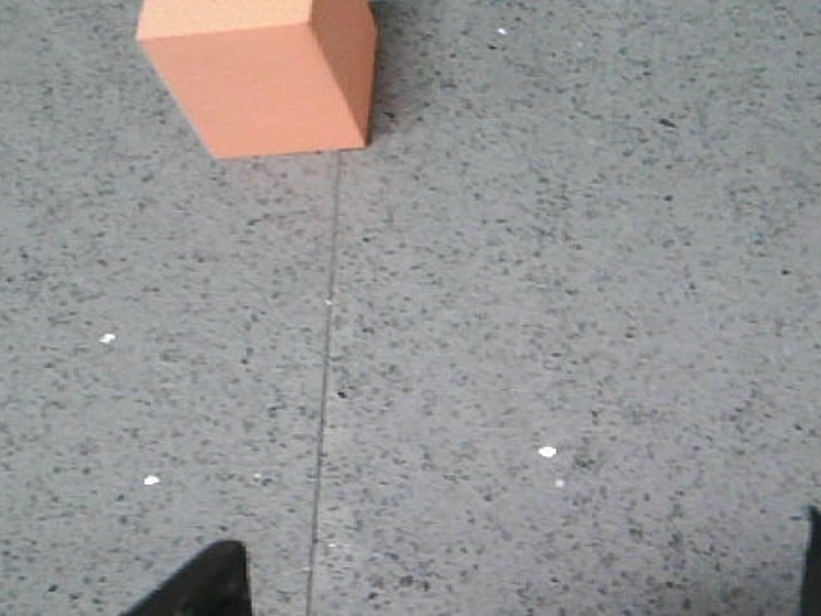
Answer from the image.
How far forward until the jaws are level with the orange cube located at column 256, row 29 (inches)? The orange cube located at column 256, row 29 is 8.6in ahead.
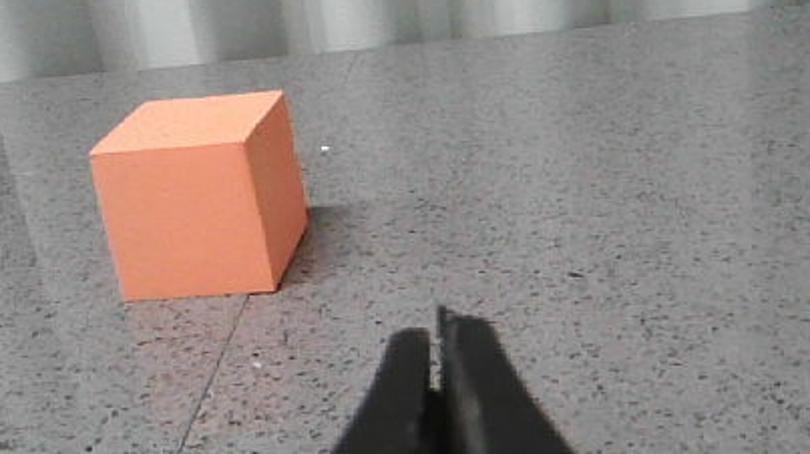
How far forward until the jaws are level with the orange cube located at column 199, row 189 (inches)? The orange cube located at column 199, row 189 is 9.2in ahead.
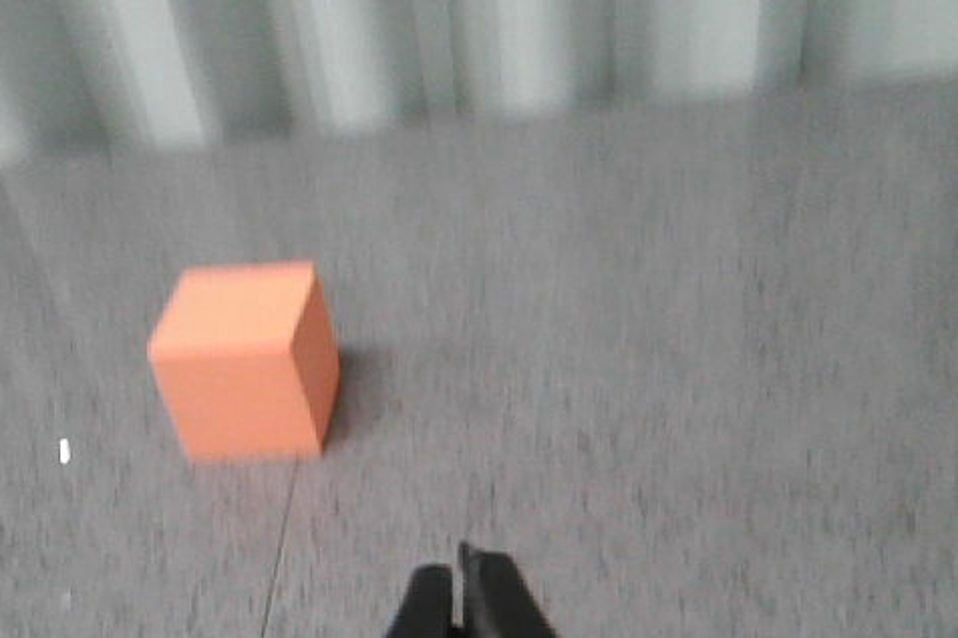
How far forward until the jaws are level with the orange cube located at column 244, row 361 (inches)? The orange cube located at column 244, row 361 is 10.8in ahead.
